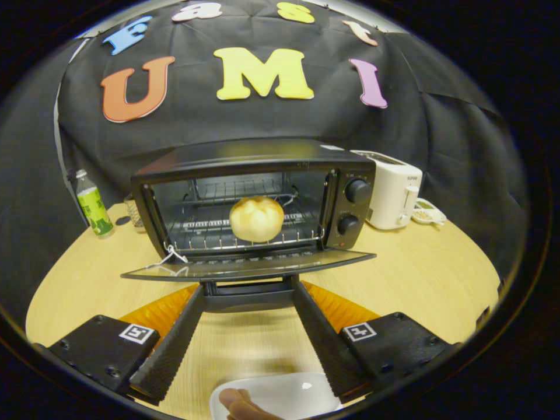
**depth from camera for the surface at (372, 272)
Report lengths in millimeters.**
Its depth is about 290mm.

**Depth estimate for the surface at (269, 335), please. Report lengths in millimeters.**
Its depth is about 184mm.

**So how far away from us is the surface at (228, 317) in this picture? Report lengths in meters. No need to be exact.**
0.20m or so.

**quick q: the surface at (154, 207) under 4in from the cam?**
No

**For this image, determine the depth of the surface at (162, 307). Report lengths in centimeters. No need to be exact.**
About 9cm from the camera.

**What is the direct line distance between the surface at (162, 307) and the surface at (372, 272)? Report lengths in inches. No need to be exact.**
The distance is about 12in.

